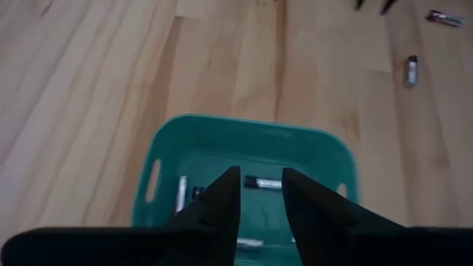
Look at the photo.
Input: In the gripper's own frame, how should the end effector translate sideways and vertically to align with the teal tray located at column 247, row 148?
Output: It's 0.2 cm left and 3.2 cm down in the gripper's frame.
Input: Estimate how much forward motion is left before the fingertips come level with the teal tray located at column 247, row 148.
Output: 11.0 cm or so.
